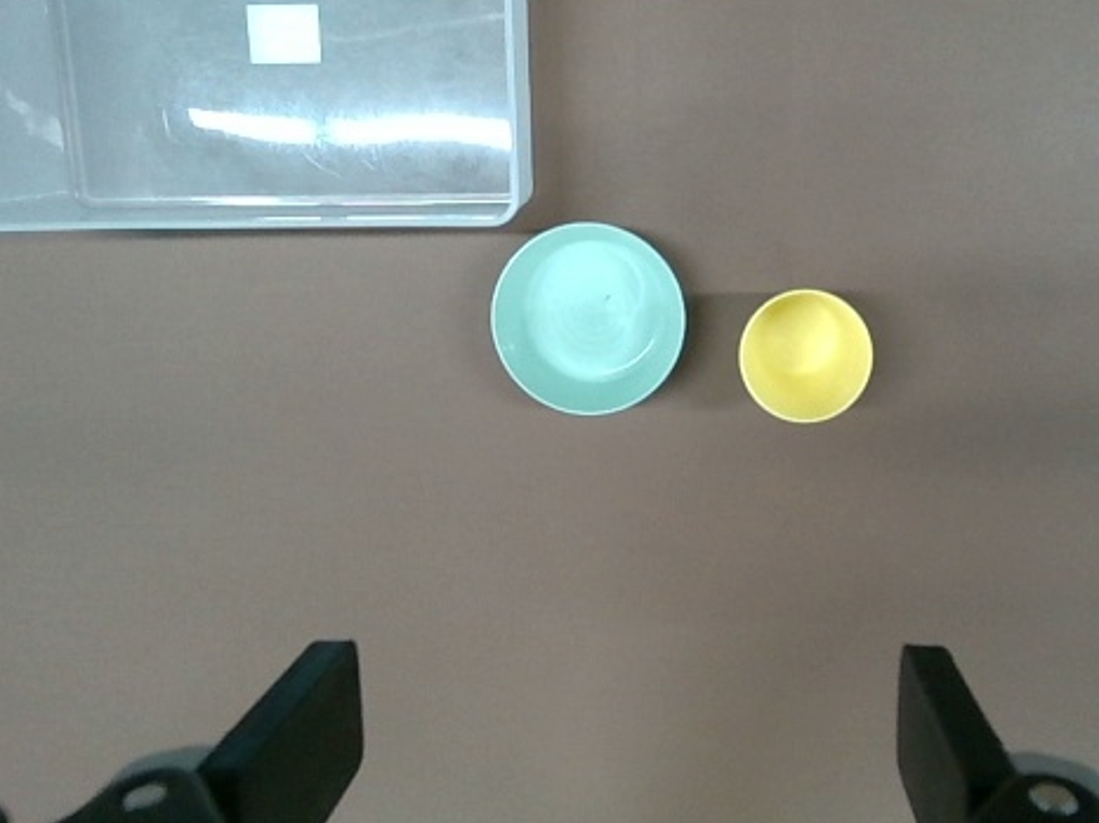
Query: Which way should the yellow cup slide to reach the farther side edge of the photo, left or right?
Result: Left
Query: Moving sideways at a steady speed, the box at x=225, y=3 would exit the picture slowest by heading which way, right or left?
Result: Right
